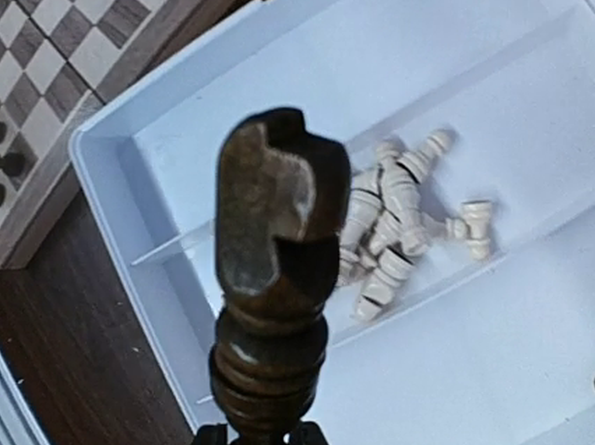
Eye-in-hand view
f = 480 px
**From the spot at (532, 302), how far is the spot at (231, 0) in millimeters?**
234 mm

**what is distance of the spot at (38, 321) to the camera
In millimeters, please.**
298 mm

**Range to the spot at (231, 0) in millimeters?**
256 mm

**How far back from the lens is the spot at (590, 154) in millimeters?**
208 mm

